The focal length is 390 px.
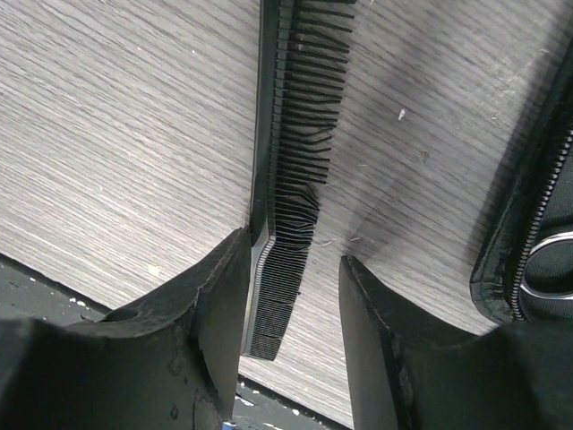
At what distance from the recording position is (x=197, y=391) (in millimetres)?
72

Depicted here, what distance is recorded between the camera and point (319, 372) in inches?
7.88

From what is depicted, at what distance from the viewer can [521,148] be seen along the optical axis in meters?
0.108

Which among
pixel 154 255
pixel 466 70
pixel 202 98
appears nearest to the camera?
pixel 466 70

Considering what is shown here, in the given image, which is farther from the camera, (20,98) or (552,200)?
(20,98)

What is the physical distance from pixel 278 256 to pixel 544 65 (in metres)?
0.105

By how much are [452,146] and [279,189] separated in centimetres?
5.7

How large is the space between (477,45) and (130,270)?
17.0 cm

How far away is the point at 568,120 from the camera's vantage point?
0.084 m

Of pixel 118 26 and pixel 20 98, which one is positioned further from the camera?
pixel 20 98

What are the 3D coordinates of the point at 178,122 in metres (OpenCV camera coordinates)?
(-0.036, -0.031, 0.132)

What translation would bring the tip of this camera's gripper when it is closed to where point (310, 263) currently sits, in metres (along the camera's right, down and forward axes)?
(0.007, 0.002, 0.006)

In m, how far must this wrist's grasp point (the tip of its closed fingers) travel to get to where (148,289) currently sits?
0.087

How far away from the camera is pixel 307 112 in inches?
4.59

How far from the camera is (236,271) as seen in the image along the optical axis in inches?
4.89

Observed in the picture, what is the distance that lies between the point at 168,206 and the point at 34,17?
0.244ft

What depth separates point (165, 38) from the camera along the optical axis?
0.116 metres

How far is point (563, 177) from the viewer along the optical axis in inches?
3.98

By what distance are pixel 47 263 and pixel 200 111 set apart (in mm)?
135

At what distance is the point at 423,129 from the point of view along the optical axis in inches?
4.40

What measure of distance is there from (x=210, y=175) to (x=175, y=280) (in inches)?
1.87

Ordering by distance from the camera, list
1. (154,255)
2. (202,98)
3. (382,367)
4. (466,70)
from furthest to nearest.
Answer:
(154,255) > (202,98) > (466,70) > (382,367)

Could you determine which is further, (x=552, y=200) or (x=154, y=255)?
(x=154, y=255)

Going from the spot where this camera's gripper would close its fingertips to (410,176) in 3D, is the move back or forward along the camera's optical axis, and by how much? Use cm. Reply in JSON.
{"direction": "back", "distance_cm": 2.8}

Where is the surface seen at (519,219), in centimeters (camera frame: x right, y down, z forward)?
(6.8, 0.1, 11.0)

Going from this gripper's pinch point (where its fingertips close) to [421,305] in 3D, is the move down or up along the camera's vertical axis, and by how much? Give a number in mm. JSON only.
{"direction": "down", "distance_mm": 19}

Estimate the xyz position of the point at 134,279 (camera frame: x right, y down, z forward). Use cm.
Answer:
(-7.4, 3.2, 19.2)
